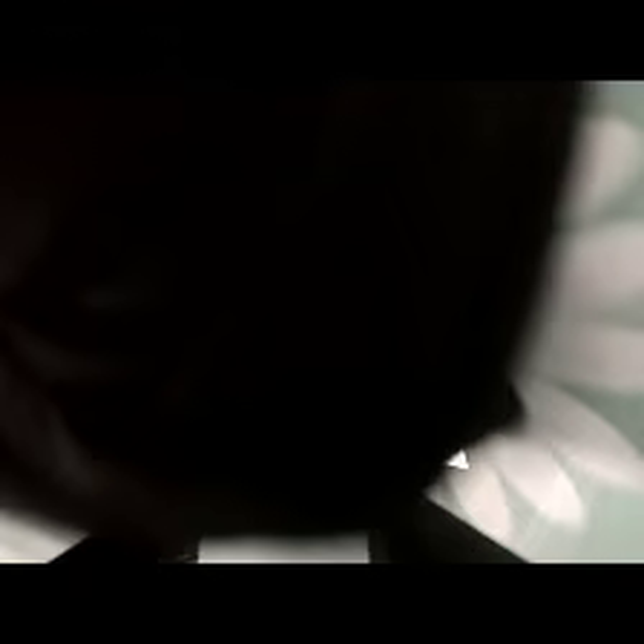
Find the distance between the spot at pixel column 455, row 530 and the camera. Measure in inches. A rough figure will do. 6
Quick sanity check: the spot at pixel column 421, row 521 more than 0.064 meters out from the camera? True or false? True.
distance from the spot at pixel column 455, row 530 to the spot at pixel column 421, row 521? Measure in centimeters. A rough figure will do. 1
